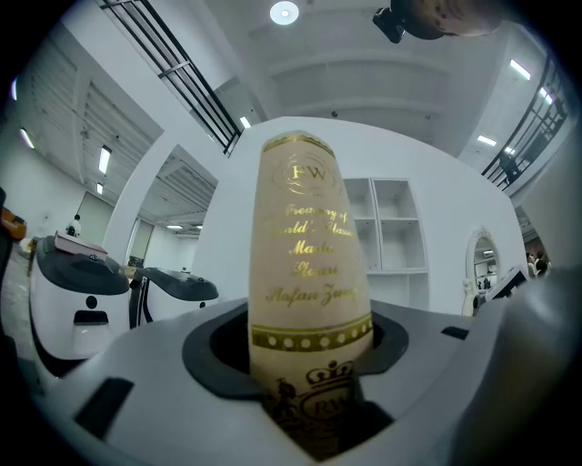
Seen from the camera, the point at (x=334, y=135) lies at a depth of 145.8 centimetres.
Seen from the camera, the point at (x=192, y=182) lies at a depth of 210.8 centimetres.
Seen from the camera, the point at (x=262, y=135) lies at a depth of 195.9 centimetres.
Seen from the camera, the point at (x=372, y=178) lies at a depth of 83.7 centimetres.
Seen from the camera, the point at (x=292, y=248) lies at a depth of 6.6 centimetres.
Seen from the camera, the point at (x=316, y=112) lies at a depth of 338.9 centimetres.
